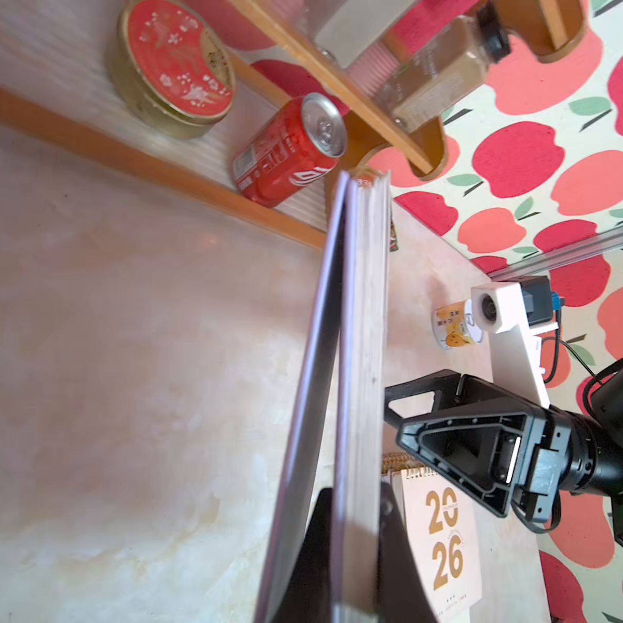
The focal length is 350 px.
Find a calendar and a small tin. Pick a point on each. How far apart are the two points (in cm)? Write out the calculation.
Calendar: at (439, 513), depth ≈ 37.2 cm
Small tin: at (166, 57), depth ≈ 28.9 cm
Offset across the image ≈ 47.2 cm
Depth offset = 37.2 - 28.9 = 8.3 cm
Total distance = sqrt(offset across the image^2 + depth offset^2) = sqrt(47.2^2 + 8.3^2) = 47.9 cm
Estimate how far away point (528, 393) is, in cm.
25.8
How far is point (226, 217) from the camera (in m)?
0.35
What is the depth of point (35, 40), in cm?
26.2
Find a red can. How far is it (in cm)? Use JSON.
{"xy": [294, 150], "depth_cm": 29.9}
